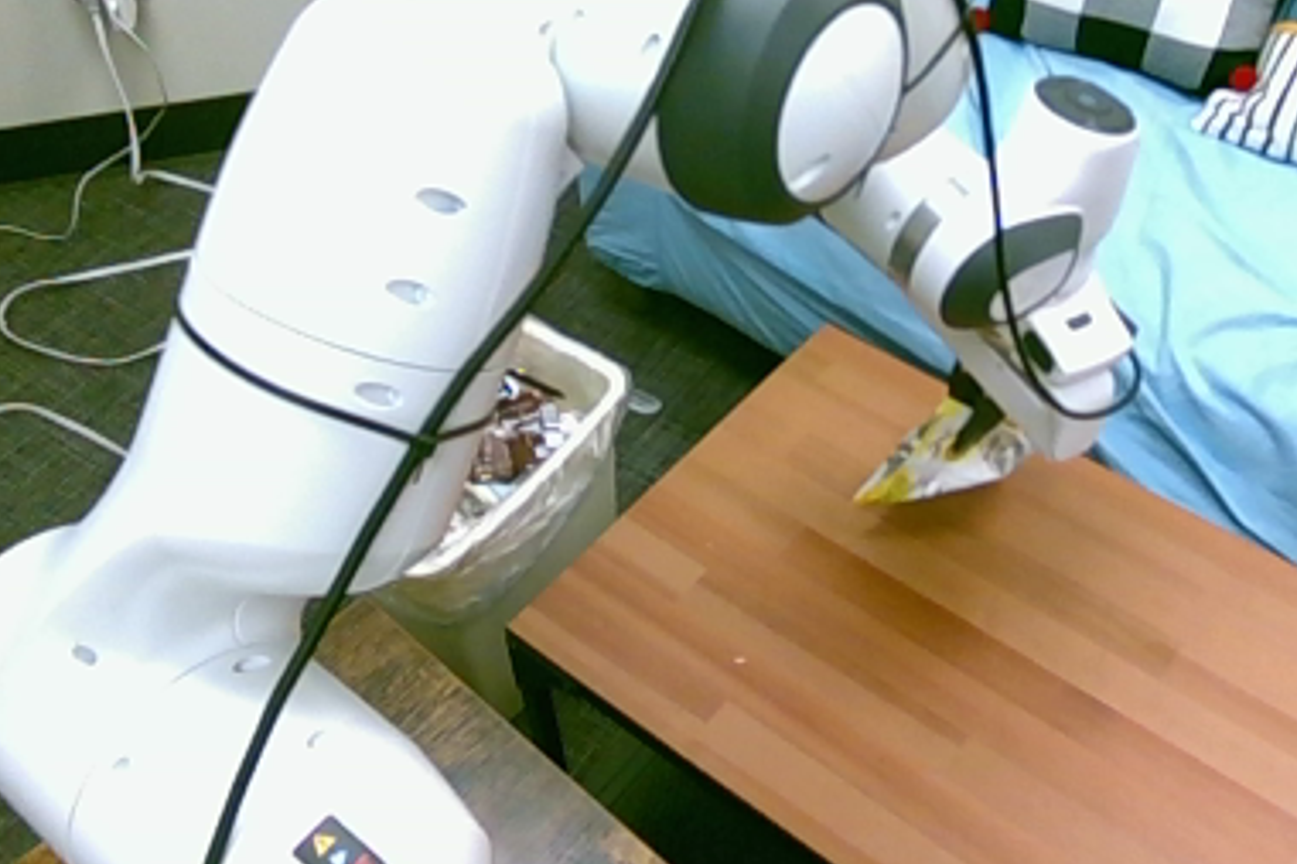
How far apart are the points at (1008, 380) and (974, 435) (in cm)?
9.0
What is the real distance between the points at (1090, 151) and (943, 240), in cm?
10.6
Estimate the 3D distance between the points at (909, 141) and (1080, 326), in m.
0.327
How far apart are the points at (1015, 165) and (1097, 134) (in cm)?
5.3
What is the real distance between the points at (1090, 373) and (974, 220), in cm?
18.3
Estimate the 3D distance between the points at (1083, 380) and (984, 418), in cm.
12.7
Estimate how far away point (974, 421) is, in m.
1.043
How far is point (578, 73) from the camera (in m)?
0.451
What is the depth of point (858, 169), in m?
0.455
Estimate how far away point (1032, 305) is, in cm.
84.1
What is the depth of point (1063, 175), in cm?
80.9
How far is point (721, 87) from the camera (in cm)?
42.0
